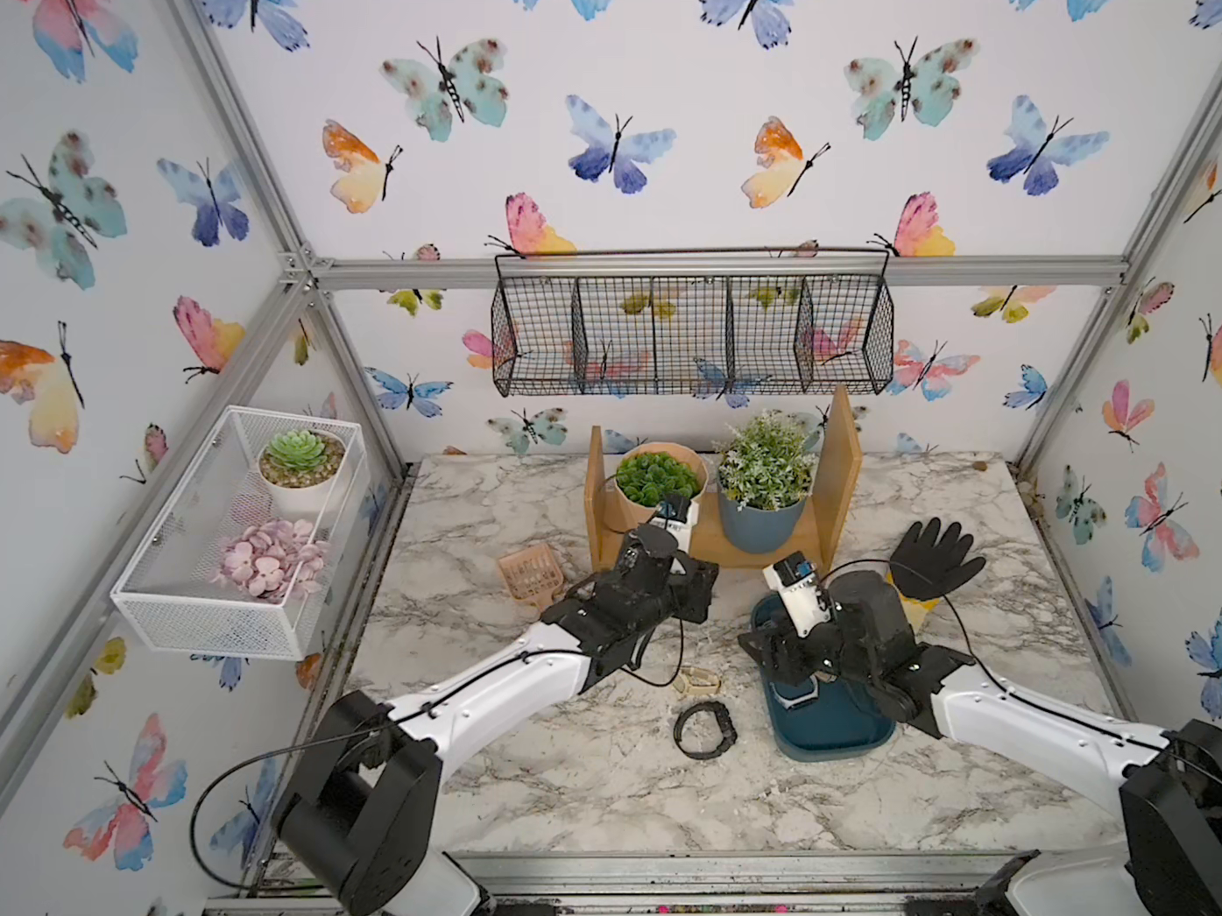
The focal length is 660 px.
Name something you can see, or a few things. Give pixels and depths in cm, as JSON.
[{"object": "white pot succulent", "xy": [297, 468], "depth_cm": 72.6}, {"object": "pink artificial flowers", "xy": [275, 559], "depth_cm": 63.5}, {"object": "black watch", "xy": [729, 738], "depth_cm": 86.8}]
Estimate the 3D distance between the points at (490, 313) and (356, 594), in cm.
54.4
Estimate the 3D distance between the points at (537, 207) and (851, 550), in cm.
71.1
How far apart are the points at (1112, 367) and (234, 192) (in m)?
1.279
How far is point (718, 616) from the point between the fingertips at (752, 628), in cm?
16.6
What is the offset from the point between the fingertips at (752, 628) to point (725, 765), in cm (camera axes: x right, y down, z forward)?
-3.4, 18.7, 2.3
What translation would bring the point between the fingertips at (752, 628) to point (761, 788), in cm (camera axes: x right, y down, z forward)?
1.2, 21.1, 0.9
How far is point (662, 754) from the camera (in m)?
0.893
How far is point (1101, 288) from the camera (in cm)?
97.9
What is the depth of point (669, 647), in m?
0.993
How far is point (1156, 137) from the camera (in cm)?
83.3
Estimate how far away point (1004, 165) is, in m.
0.873
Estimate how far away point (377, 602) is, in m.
1.050
